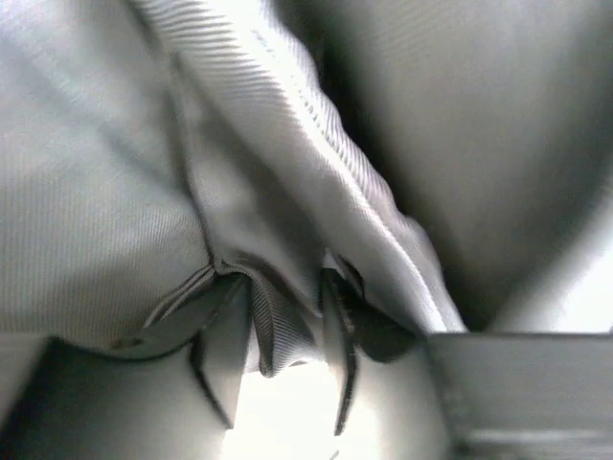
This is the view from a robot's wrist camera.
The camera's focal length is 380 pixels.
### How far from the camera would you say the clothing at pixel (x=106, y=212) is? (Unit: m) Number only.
0.124

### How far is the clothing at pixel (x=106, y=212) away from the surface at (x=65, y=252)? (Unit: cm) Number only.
1.8

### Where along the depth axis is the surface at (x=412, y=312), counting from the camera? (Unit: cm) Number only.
10.6

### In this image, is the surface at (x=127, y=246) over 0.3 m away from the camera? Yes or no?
no

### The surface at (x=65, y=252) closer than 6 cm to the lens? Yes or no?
no

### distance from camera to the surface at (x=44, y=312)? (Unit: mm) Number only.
121

